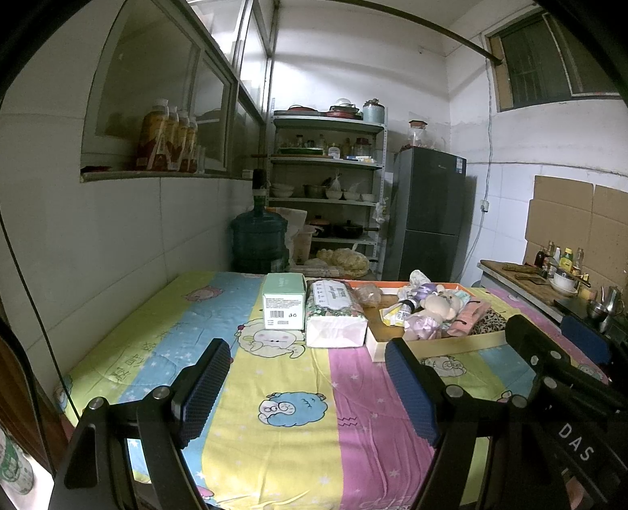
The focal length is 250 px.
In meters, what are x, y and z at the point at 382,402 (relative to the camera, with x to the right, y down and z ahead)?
(0.080, 0.167, 0.238)

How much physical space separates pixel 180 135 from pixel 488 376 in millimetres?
828

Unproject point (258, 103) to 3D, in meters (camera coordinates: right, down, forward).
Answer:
(-0.502, -1.415, 1.950)

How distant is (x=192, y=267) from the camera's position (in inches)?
28.03

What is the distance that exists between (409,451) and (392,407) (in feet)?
0.21

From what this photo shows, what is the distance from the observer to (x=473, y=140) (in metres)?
1.85

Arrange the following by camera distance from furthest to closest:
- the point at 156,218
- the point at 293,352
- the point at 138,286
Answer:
1. the point at 156,218
2. the point at 138,286
3. the point at 293,352

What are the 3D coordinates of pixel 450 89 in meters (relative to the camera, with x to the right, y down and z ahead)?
(1.573, -1.958, 2.074)

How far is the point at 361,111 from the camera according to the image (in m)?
2.10

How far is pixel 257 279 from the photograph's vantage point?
1.905 ft

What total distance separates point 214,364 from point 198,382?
0.050ft

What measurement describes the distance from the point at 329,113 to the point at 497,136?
58.83 inches

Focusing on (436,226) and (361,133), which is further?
(361,133)

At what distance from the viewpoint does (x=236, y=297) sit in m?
0.48

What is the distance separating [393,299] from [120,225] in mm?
568

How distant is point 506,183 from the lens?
148.6 cm

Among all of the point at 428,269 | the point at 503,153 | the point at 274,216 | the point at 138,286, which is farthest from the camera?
the point at 428,269

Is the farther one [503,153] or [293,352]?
[503,153]

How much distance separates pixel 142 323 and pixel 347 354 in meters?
0.35

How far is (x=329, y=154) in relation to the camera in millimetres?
2186

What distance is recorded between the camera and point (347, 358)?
318mm

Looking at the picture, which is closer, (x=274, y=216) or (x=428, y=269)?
(x=274, y=216)

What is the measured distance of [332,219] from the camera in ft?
7.72
